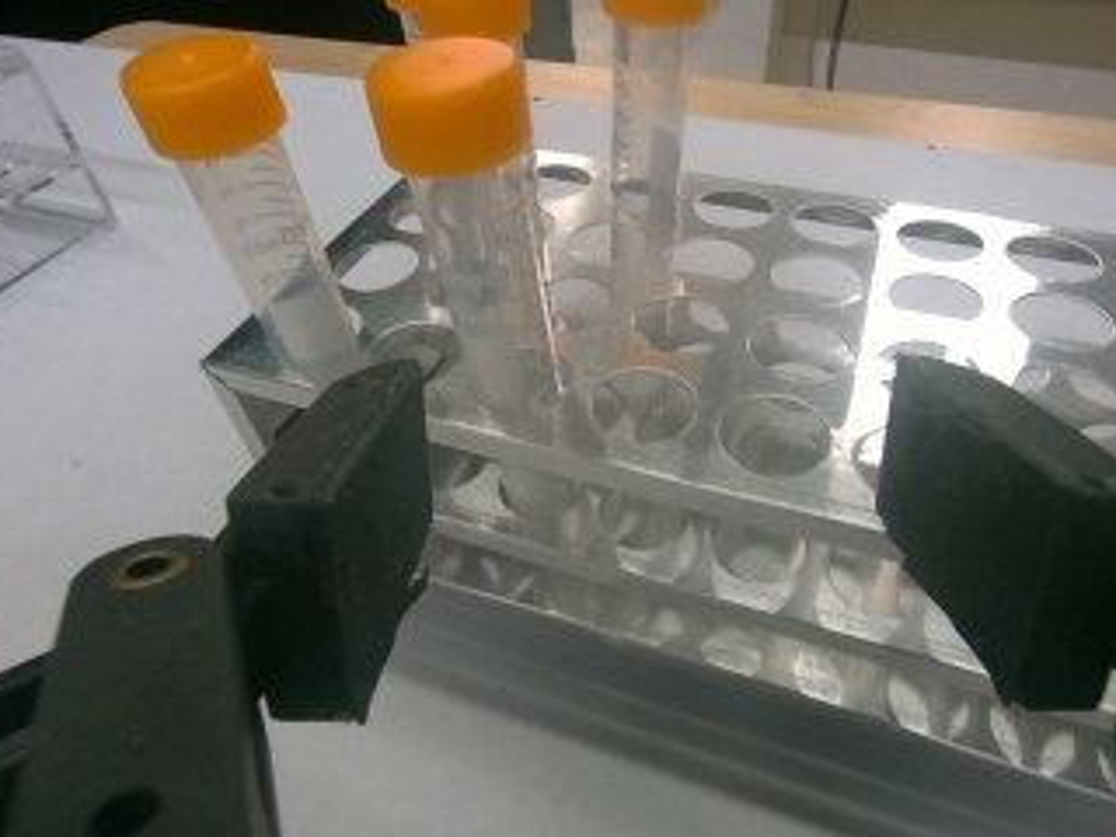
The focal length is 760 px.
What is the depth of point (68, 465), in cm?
23.1
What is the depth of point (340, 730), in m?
0.170
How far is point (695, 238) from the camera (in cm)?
17.0
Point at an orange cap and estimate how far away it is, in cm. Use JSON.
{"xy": [200, 92], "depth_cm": 10.8}
